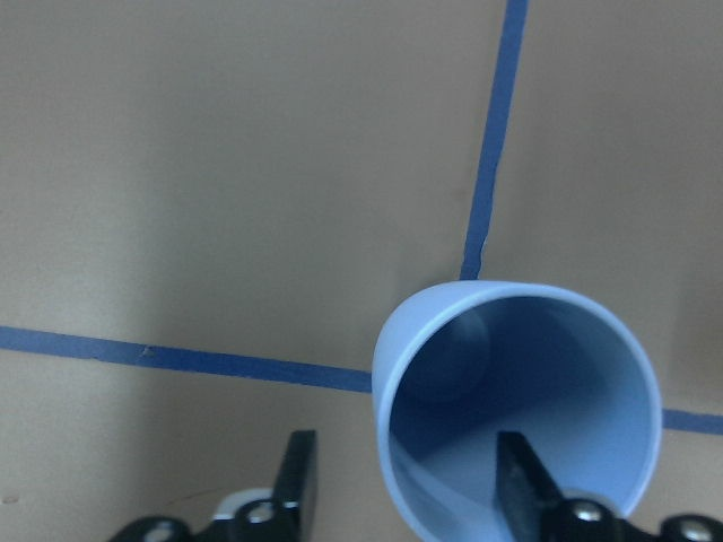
From the tips of the fingers, how far is it to the cup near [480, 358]?
Options: 9.7 cm | 6.7 cm
9.7 cm
